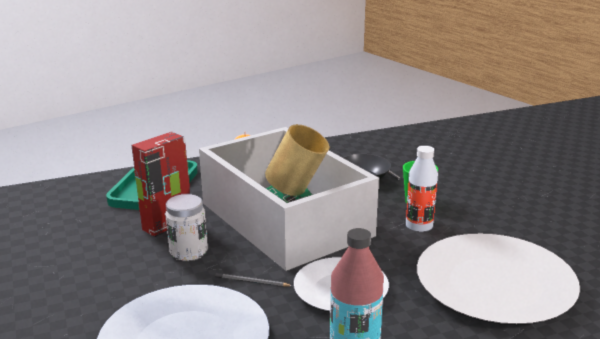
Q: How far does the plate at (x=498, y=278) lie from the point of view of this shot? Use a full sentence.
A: Relative to the camera, the plate at (x=498, y=278) sits at a depth of 112.3 centimetres.
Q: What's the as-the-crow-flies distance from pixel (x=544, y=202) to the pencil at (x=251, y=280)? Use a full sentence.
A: Between pixel (x=544, y=202) and the pencil at (x=251, y=280), the distance is 64.7 centimetres.
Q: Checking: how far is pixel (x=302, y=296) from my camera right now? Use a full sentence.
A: The distance from the camera to pixel (x=302, y=296) is 106.5 centimetres.
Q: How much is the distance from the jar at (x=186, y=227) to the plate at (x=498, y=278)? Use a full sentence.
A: Going straight from the jar at (x=186, y=227) to the plate at (x=498, y=278) covers 53.0 centimetres.
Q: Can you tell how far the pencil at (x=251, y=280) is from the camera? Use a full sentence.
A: The z-distance from the camera to the pencil at (x=251, y=280) is 112.5 centimetres.
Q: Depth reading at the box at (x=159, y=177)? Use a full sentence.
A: The scene depth at the box at (x=159, y=177) is 123.2 centimetres.
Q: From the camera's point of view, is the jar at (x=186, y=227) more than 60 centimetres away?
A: yes
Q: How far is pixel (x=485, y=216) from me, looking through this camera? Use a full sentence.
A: The camera sees pixel (x=485, y=216) at a depth of 132.6 centimetres.
